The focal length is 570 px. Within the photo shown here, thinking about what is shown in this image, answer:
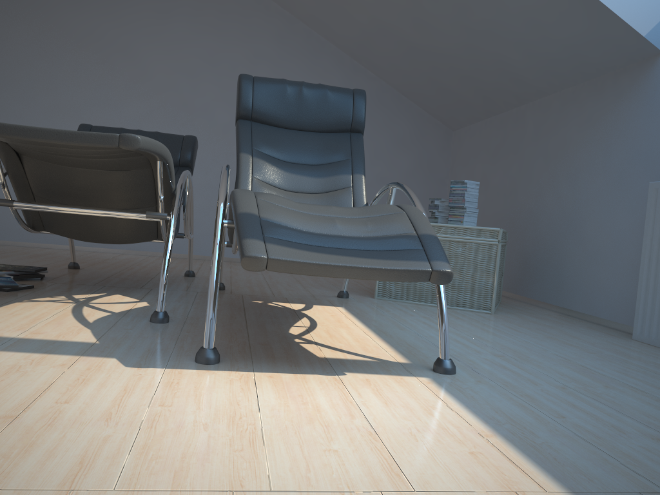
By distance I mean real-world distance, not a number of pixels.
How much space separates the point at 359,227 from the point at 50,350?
3.37ft

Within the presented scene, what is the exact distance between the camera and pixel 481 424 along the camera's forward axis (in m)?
1.38

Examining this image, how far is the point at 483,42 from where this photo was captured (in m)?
3.95

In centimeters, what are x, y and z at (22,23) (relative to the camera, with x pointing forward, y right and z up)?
(512, -275, 201)

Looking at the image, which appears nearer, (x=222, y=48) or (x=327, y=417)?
(x=327, y=417)

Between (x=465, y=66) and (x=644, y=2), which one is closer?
(x=644, y=2)

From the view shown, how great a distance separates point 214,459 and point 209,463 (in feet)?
0.05

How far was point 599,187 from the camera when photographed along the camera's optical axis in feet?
11.3

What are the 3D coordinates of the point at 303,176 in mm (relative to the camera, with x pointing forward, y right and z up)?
(2992, -137, 373)

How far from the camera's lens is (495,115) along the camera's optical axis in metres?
4.91

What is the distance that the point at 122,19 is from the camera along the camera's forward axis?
5.26m

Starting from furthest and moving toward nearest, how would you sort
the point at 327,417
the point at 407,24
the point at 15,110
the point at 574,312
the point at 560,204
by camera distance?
the point at 15,110, the point at 407,24, the point at 560,204, the point at 574,312, the point at 327,417

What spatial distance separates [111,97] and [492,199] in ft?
11.7

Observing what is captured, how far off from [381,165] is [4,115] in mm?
3514

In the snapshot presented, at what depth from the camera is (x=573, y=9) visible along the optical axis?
3.11 metres

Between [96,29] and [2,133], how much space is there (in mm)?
3909

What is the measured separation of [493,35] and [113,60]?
11.2ft

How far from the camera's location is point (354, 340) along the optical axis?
2.25m

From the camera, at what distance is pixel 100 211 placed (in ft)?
8.03

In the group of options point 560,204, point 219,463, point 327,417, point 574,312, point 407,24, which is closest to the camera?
point 219,463

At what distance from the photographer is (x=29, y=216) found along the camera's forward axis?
2.72 metres

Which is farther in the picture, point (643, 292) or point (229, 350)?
point (643, 292)

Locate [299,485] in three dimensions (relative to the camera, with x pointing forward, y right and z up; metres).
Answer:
(0.98, -0.05, -0.41)
